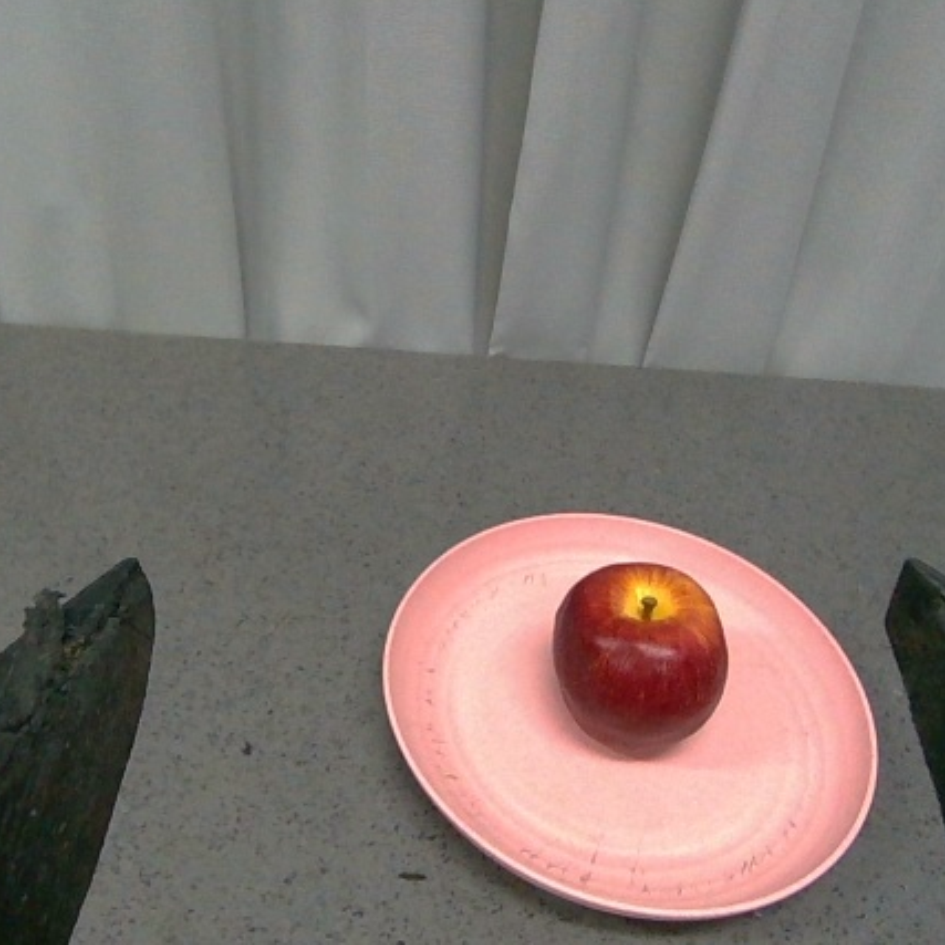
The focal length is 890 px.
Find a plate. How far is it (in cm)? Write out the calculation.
Position in the image: (724, 824)
Edges: (401, 602), (857, 830)
Span in the image = √((857 − 401)² + (830 − 602)²) = 510 px
Real span ≈ 22.0 cm
Distance = focal length × real span ÷ span in the image = 890 × 22.0 ÷ 510 = 38.4 cm
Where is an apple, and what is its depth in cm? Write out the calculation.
Position in the image: (640, 640)
Edges: (640, 563), (640, 755)
Span in the image = 755 − 563 = 192 px
Real span ≈ 8.4 cm
Distance = focal length × real span ÷ span in the image = 890 × 8.4 ÷ 192 = 38.9 cm
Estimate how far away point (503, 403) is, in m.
0.66
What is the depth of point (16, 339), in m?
0.71
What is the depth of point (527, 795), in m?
0.38
